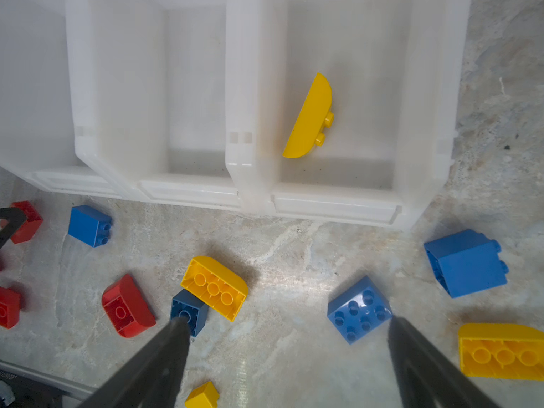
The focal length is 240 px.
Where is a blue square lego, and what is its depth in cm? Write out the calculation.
Pixel: (360, 309)
Opposite edges: (335, 328), (381, 294)
Apparent span = √((381 - 335)² + (328 - 294)²) = 57 px
Real span ≈ 5.0 cm
Depth = focal length × real span / apparent span = 240 × 5.0 / 57 = 21.1 cm
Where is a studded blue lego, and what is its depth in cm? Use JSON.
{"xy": [469, 270], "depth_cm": 17.8}
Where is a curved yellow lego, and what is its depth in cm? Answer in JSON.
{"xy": [314, 118], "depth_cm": 18.2}
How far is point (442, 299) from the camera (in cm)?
21.6
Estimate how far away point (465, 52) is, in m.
0.187
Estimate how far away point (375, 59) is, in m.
0.199
